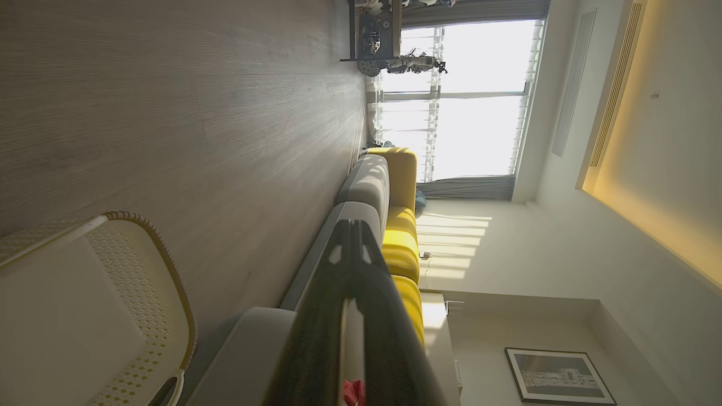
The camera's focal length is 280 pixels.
* **point (558, 279) or point (307, 157) farther away:** Point (558, 279).
* **depth of point (615, 177):** 2.9 meters.
* **point (612, 82) ↔ point (558, 279) distance:** 2.1 meters.
* **point (612, 82) distance from lens:** 2.7 meters.
* **farther target (point (469, 291), point (486, 102)):** Point (486, 102).
* **camera range to point (620, 106):** 2.8 meters.
